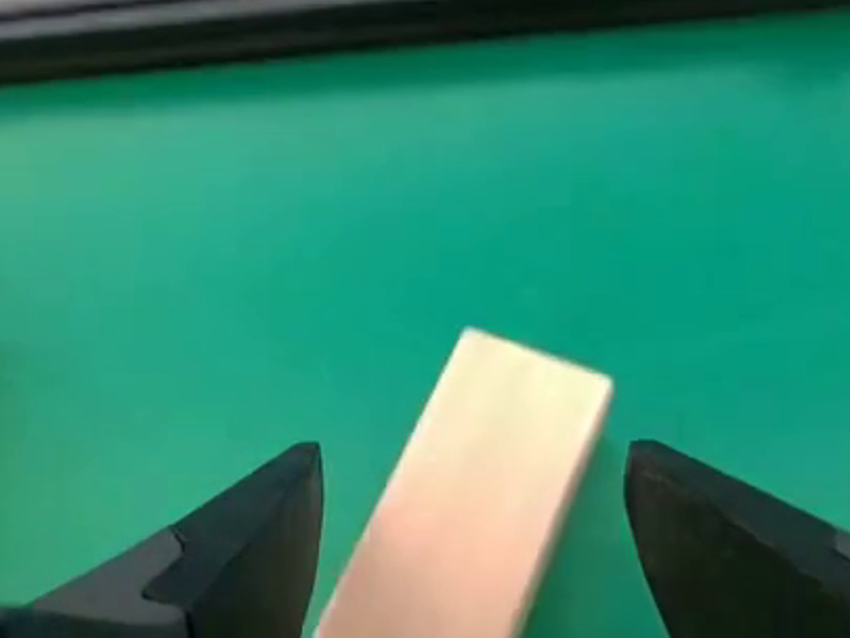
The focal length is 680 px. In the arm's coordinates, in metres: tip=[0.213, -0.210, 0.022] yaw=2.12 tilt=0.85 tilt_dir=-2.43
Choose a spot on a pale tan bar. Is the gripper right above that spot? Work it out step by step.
Pale tan bar: pixel (466, 525)
Going straight down, the gripper lands at: (471, 465)
Gap right in the image ≈ -0.001 m
Gap up in the image ≈ -0.010 m
Image right, in the arm's axes = (cos(yaw), sin(yaw)) = (cos(2.12), sin(2.12)) = (-0.522, 0.853)
Image up, in the arm's axes = (-sin(yaw), cos(yaw)) = (-0.853, -0.522)
Move = gap right × image right + gap up × image up = -0.001 × (-0.522, 0.853) + (-0.010) × (-0.853, -0.522) = (0.009, 0.004) m
New position = tip + move = (0.213, -0.210) + (0.009, 0.004) = (0.222, -0.206) m
Distance to move = √(0.009² + 0.004²) = 0.010 m
Lined up (within 0.02 m)? 0.010 < 0.02, so yes
